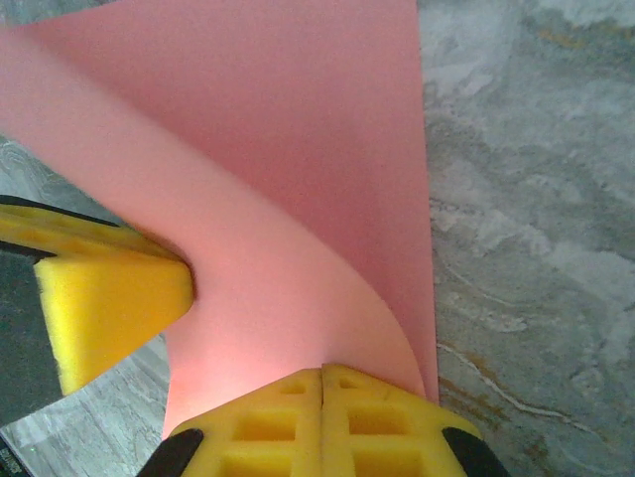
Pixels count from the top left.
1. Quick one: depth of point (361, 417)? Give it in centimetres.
7
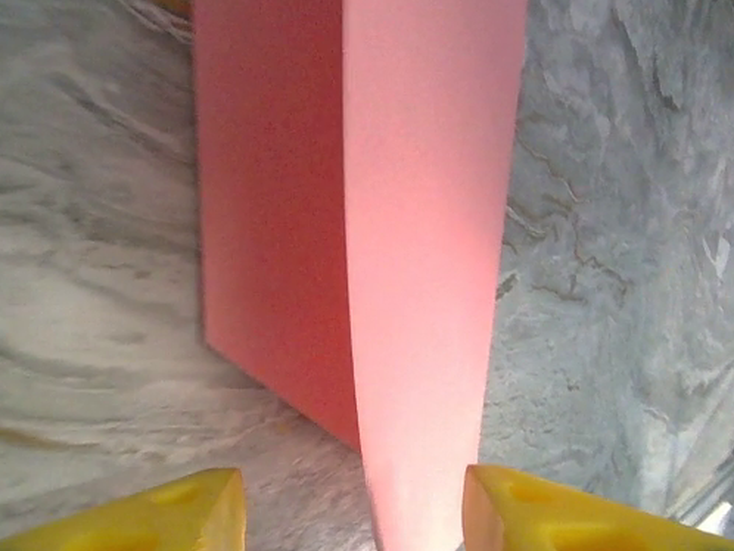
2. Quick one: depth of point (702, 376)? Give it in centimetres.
40
